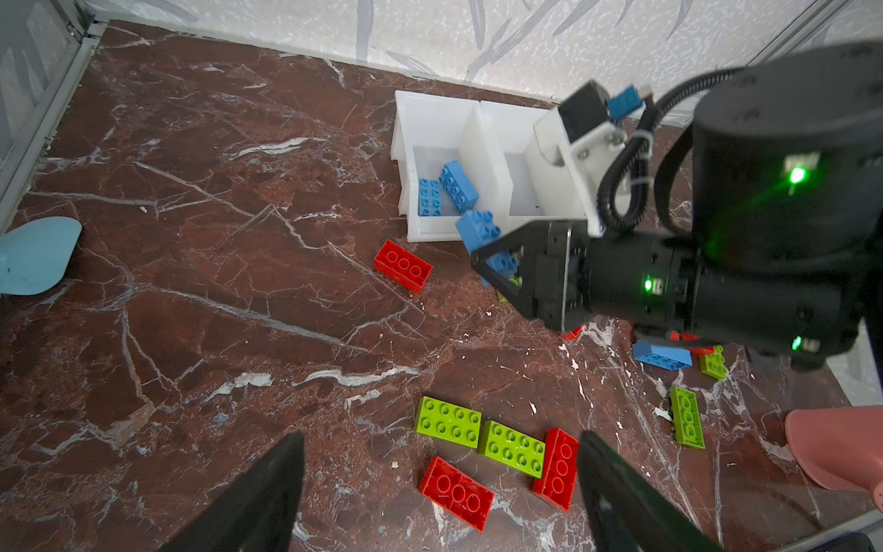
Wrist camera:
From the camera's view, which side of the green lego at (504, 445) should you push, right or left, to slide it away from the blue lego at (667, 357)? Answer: right
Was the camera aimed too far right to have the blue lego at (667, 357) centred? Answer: no
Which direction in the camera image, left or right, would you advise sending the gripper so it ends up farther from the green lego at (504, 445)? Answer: left
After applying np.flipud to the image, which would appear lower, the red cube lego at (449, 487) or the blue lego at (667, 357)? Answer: the blue lego
